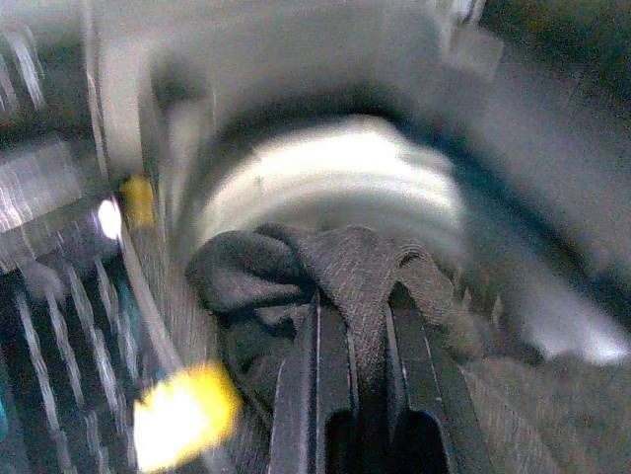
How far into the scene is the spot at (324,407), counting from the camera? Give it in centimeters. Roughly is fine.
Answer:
7
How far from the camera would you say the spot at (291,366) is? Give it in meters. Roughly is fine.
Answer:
0.07
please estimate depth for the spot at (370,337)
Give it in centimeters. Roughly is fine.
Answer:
8
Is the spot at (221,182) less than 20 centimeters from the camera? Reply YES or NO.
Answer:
NO
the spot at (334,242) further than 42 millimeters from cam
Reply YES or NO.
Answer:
YES
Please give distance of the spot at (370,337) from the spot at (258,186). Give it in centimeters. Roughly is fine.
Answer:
39
